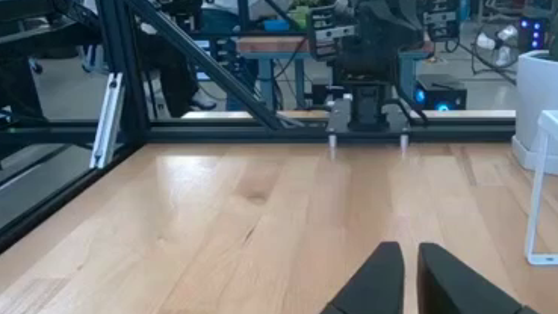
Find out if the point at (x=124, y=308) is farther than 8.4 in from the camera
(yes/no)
Yes

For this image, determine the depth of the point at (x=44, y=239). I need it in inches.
23.8 in

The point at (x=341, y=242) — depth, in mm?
523 mm

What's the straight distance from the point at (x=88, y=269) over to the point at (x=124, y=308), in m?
0.093 m

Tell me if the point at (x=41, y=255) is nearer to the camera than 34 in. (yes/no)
Yes

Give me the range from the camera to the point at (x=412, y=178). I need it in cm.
67.0 cm

